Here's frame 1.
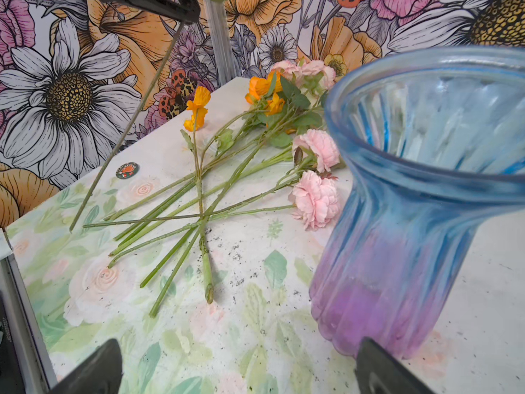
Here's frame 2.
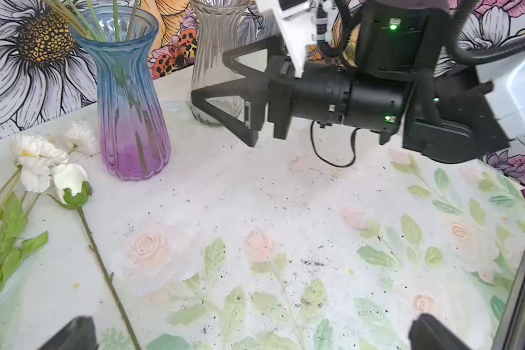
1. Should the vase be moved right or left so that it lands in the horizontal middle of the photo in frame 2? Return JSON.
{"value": "right"}
